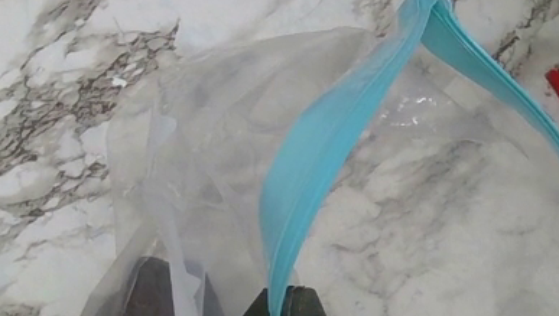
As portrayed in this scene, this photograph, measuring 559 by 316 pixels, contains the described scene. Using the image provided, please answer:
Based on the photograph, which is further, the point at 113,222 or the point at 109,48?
the point at 109,48

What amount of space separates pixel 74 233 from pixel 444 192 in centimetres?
22.5

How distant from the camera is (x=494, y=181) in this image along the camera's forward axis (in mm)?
403

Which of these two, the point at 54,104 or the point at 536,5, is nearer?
the point at 54,104

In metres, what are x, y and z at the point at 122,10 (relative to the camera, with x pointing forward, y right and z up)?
(0.410, -0.098, 0.091)

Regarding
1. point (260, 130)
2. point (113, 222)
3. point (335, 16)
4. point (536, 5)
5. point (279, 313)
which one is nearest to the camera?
point (279, 313)

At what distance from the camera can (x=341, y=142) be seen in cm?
12.1

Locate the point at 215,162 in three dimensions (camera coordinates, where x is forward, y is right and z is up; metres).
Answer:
(0.375, -0.037, -0.003)

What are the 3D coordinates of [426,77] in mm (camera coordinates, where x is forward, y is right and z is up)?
(423, 100, 54)

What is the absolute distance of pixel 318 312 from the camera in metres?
0.122

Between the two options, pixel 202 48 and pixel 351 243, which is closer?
pixel 351 243

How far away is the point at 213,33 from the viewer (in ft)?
1.354

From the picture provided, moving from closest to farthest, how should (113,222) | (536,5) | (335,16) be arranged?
(113,222) → (335,16) → (536,5)

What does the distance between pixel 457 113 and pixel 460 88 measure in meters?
0.019

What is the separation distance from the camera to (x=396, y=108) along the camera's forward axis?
1.352 feet

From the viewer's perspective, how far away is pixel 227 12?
0.420 meters

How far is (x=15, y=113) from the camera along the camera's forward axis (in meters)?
0.375

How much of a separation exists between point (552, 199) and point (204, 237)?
0.755 ft

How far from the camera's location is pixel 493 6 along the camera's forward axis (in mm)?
454

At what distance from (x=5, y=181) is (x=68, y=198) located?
0.036 metres

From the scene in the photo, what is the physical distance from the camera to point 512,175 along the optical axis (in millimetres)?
406

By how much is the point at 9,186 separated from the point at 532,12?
37.1cm

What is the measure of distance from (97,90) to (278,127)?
110 mm
